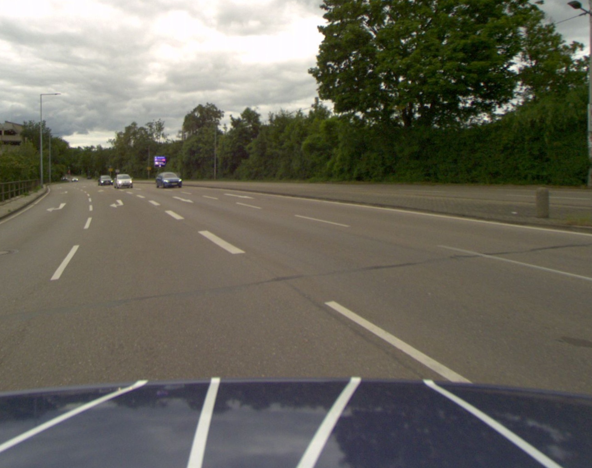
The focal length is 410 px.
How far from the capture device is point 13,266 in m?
7.05

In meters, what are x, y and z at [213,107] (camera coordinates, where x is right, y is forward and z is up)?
(-14.56, 68.83, 21.88)

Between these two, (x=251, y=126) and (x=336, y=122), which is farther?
(x=251, y=126)

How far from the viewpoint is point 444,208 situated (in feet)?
48.4

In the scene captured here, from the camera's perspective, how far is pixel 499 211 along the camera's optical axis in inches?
542

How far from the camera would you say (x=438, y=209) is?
14.4 meters

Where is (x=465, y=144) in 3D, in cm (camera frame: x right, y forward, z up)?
(967, 2647, 543)

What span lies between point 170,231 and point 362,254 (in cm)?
560

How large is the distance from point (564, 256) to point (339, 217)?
6511mm

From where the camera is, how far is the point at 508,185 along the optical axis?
24.6 m

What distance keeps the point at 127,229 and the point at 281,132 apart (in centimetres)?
3549

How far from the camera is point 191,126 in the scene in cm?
6748

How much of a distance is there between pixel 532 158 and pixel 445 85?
555 cm

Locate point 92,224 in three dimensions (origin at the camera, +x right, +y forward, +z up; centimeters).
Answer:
(-673, 1275, 24)

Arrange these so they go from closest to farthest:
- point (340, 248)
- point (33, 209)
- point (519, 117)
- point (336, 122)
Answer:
point (340, 248)
point (33, 209)
point (519, 117)
point (336, 122)

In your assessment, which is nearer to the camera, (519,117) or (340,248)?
(340,248)

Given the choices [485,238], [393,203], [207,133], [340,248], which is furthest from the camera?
[207,133]

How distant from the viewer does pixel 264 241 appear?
9557mm

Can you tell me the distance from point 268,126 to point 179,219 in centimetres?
3513

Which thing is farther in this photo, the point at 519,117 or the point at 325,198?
the point at 519,117

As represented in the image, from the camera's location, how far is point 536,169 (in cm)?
2326

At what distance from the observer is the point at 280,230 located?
36.2 feet

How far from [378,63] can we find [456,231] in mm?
20640
